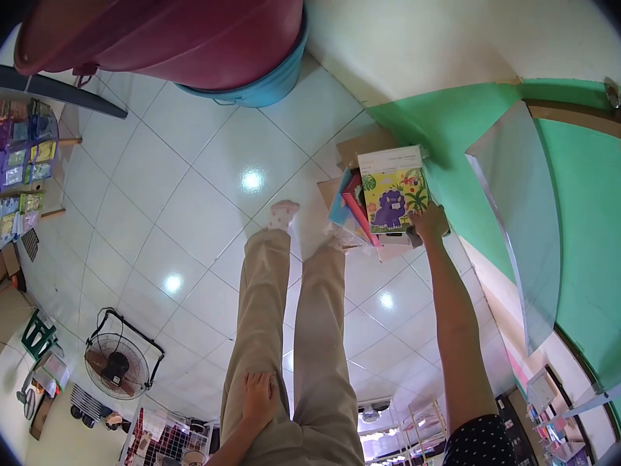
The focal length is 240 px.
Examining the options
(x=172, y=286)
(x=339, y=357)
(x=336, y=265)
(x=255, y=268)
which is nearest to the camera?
(x=339, y=357)

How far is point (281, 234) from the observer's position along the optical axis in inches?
32.69

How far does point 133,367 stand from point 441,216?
1734 millimetres

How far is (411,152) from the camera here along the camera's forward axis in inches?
19.54

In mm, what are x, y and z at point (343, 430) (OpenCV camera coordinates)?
(66, 403, 362)

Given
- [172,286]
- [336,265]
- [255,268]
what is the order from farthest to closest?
1. [172,286]
2. [336,265]
3. [255,268]

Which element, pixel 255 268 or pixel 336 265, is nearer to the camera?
pixel 255 268

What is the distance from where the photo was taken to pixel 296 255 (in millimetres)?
903

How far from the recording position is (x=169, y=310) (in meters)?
1.018

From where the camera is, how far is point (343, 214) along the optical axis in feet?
2.000

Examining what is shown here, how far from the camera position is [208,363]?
1196 mm

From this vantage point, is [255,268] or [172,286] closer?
[255,268]

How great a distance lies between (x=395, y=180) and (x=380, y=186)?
0.140 feet

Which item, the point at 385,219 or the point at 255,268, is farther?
the point at 255,268

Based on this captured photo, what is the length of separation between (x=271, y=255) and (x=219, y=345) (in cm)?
75.6

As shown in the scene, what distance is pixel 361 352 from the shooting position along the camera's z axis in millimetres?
1190

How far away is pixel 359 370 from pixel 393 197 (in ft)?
3.907

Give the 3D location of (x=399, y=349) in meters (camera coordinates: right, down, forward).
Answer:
(0.529, 0.686, 1.222)

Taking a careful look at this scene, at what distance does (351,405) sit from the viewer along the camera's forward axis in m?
0.440

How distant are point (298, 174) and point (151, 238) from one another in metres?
0.686

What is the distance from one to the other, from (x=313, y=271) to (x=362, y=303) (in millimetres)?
365

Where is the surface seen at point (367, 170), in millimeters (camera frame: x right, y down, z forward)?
(142, -157, 571)

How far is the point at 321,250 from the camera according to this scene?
34.74 inches
